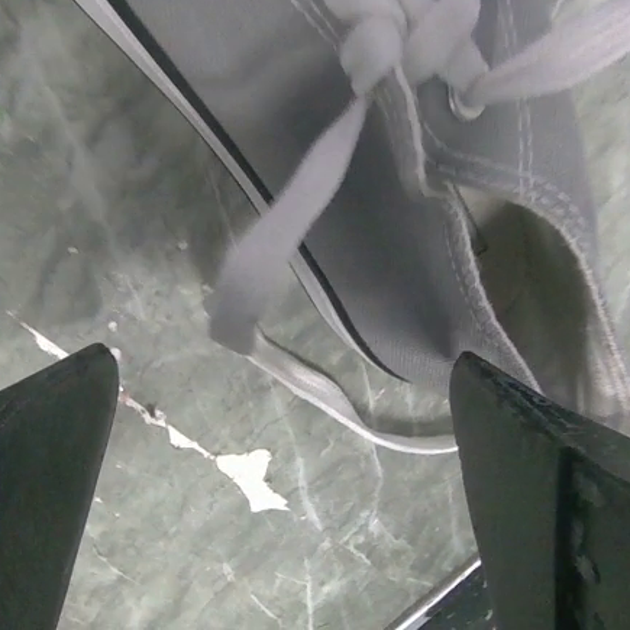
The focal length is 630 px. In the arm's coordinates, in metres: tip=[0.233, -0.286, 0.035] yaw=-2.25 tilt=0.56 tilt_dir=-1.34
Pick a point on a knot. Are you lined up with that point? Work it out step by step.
Knot: pixel (413, 25)
Going straight down, the gripper lands at: (244, 300)
Error right in the image ~ 0.010 m
Error up in the image ~ 0.076 m
Image right, in the arm's axes = (cos(yaw), sin(yaw)) = (cos(-2.25), sin(-2.25)) = (-0.628, -0.778)
Image up, in the arm's axes = (-sin(yaw), cos(yaw)) = (0.778, -0.628)
Move = error right * image right + error up * image up = 0.010 * (-0.628, -0.778) + 0.076 * (0.778, -0.628) = (0.053, -0.056) m
New position = tip + move = (0.233, -0.286) + (0.053, -0.056) = (0.286, -0.342) m
Length of the move = sqrt(0.053**2 + (-0.056)**2) = 0.077 m
Lined up (within 0.02 m)? 0.077 >= 0.02, so no
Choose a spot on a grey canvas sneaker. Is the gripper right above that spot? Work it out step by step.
Grey canvas sneaker: pixel (365, 65)
Going straight down, the gripper lands at: (244, 300)
Error right in the image ~ 0.002 m
Error up in the image ~ 0.070 m
Image right, in the arm's axes = (cos(yaw), sin(yaw)) = (cos(-2.25), sin(-2.25)) = (-0.628, -0.778)
Image up, in the arm's axes = (-sin(yaw), cos(yaw)) = (0.778, -0.628)
Move = error right * image right + error up * image up = 0.002 * (-0.628, -0.778) + 0.070 * (0.778, -0.628) = (0.053, -0.046) m
New position = tip + move = (0.233, -0.286) + (0.053, -0.046) = (0.286, -0.332) m
Length of the move = sqrt(0.053**2 + (-0.046)**2) = 0.070 m
Lined up (within 0.02 m)? 0.070 >= 0.02, so no
